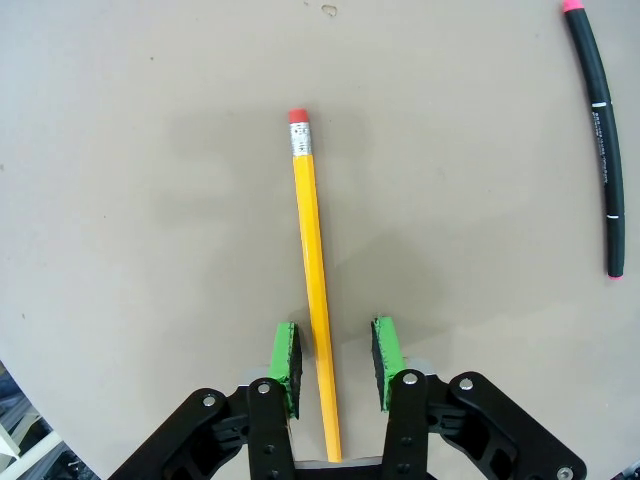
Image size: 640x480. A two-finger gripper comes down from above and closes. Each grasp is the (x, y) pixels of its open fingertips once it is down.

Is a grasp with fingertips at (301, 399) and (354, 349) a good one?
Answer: No

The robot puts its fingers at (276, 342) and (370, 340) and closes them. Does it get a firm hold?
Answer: Yes

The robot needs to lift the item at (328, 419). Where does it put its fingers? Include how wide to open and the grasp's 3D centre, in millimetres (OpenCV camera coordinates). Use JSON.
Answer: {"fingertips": [[293, 338], [352, 335]], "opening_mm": 27, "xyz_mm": [2, 42, 160]}

